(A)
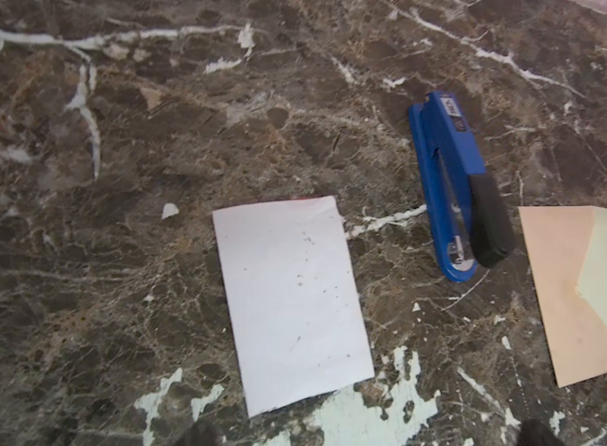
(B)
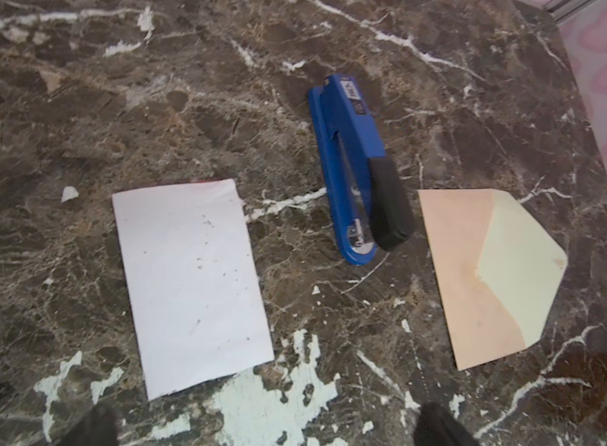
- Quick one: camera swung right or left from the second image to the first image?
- Left
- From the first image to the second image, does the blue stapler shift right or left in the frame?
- Left
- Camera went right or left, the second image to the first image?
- Left
